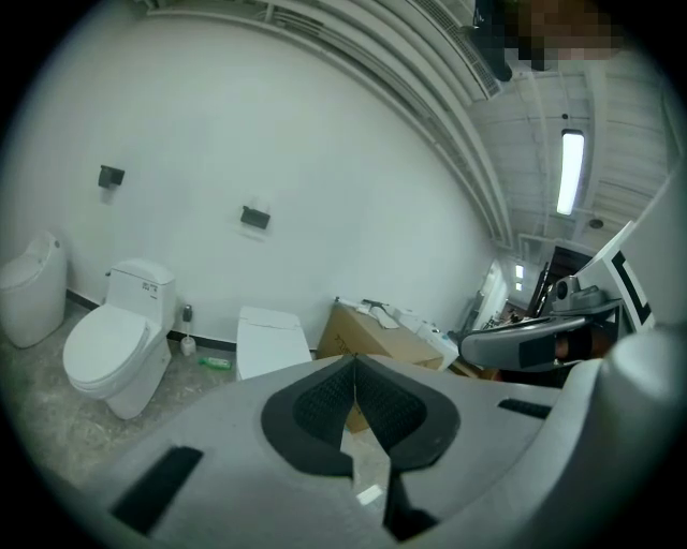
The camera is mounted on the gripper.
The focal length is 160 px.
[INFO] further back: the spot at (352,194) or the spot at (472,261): The spot at (472,261)
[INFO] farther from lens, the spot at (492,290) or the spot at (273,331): The spot at (492,290)
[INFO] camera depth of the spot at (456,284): 250.7 cm
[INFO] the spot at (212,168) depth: 71.2 cm
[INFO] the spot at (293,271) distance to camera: 117.3 cm
